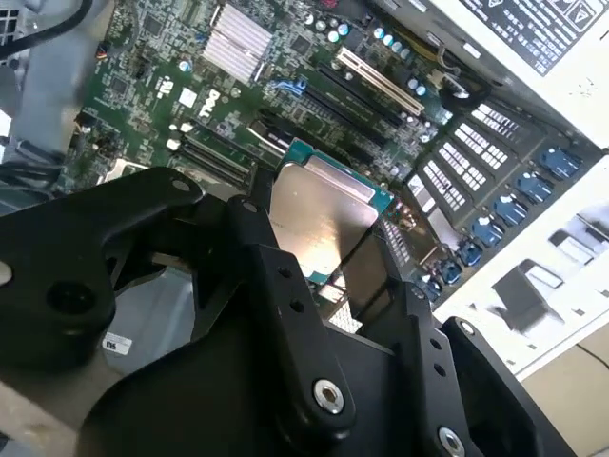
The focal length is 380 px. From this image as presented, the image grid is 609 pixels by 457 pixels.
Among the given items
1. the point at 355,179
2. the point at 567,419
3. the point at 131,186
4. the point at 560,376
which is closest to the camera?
the point at 131,186

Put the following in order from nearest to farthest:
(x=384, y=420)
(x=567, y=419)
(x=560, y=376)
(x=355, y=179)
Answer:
(x=384, y=420), (x=355, y=179), (x=560, y=376), (x=567, y=419)

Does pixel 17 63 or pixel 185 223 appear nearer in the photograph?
pixel 185 223

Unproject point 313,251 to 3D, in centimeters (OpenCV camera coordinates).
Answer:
(0.4, 1.0, 15.8)

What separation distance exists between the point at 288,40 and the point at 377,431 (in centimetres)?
30.2

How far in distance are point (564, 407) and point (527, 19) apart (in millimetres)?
2554

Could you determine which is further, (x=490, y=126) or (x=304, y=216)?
(x=490, y=126)

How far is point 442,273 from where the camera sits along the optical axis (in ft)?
0.93

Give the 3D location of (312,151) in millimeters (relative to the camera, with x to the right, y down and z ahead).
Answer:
(3, -27, 134)

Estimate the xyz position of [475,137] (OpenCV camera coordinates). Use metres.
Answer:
(0.139, -0.073, 0.303)

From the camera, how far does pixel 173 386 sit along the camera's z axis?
6.1 cm

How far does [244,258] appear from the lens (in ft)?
0.30

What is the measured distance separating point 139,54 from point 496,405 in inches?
13.33

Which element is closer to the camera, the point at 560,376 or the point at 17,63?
the point at 17,63

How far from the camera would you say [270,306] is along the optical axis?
7.5 cm

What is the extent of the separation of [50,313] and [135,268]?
0.04m

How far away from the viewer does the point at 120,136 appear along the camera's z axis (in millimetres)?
343

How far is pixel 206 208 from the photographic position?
4.39 inches

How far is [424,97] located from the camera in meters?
0.33

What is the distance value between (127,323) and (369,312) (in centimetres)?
29.5

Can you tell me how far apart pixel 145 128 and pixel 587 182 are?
13.20 inches

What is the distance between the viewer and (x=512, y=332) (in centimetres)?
52.1

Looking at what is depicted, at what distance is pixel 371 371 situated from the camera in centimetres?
8.2
